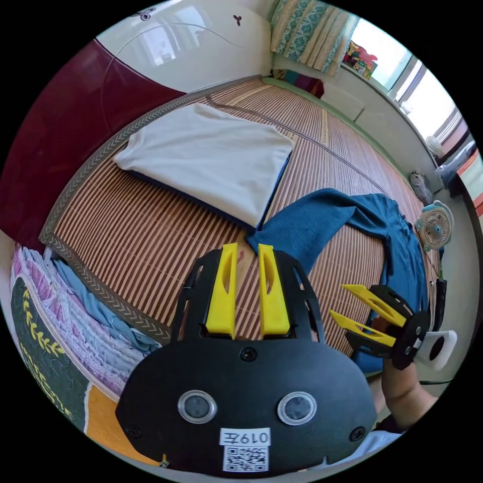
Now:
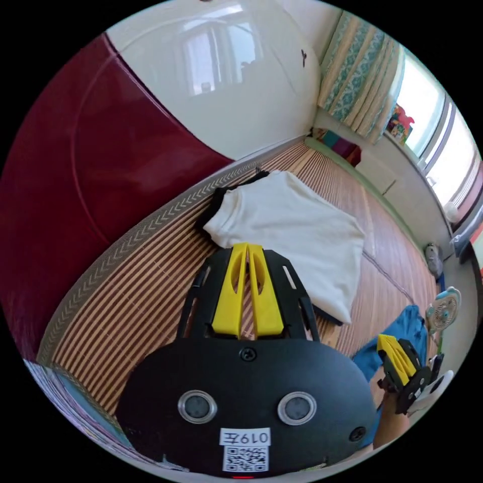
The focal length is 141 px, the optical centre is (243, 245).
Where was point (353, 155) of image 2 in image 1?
[316, 88]
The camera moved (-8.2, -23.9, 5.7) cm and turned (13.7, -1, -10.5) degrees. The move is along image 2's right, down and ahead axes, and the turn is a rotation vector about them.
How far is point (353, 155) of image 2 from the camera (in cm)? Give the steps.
In image 1: (316, 88)
Lens distortion: too large to triangulate
Depth by eye ~ 81.1 cm
